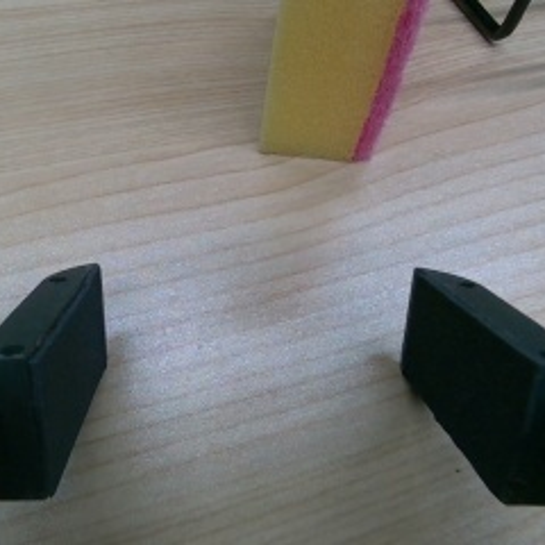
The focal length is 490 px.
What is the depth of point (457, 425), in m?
0.078
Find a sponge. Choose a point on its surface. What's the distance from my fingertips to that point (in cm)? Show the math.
Where the fingertips would meet: pixel (251, 305), depth ≈ 11.4 cm
Sponge: pixel (344, 39), depth ≈ 10.5 cm
Forward = object depth − fingertip depth = 10.5 − 11.4 = -0.9 cm
Right of the fingertips ≈ 1.9 cm
Down from the fingertips ≈ -5.7 cm
Distance = √(forward² + right² + down²) = √((-0.9)² + 1.9² + (-5.7)²) = 6.1 cm
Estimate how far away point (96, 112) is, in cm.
14.5
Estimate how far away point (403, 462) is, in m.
0.098
